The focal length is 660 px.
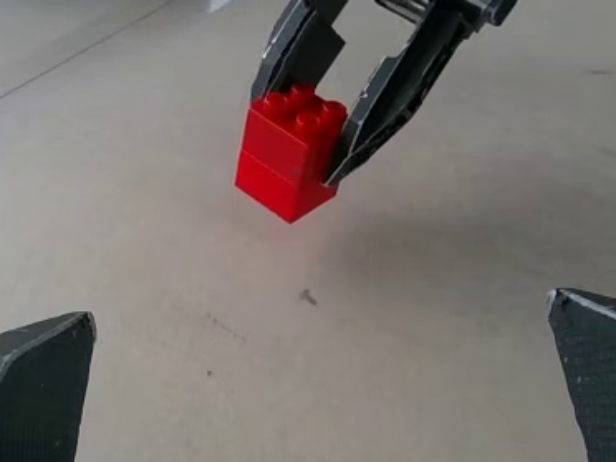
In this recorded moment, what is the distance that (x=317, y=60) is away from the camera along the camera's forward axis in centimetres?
26.9

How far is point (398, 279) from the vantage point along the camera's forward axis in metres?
0.259

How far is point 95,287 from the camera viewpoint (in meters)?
0.240

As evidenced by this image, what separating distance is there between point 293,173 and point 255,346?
6.3cm

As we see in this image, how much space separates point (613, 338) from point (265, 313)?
6.36 inches

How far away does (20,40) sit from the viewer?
38.9cm

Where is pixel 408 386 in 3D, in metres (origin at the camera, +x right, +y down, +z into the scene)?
(0.033, 0.052, 0.218)

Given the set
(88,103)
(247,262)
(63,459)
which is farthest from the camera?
(88,103)

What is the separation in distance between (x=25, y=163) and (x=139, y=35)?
14.0 cm

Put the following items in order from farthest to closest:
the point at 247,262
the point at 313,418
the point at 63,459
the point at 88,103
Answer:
1. the point at 88,103
2. the point at 247,262
3. the point at 313,418
4. the point at 63,459

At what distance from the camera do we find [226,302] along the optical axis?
24.1cm

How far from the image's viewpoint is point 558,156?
0.338 m

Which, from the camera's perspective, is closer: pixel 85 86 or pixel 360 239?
pixel 360 239

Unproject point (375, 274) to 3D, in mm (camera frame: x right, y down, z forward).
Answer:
(26, 17, 260)

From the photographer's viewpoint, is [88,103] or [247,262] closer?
[247,262]

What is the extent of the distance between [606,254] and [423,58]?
11.9cm

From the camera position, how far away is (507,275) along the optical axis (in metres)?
0.266

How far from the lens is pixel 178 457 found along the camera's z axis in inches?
7.39

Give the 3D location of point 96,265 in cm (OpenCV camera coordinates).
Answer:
(-8.2, 1.3, 24.9)

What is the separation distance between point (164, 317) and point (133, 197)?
73 millimetres

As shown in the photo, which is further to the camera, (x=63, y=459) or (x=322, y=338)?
(x=322, y=338)

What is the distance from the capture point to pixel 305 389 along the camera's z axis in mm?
213

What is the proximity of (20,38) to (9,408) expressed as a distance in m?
0.375
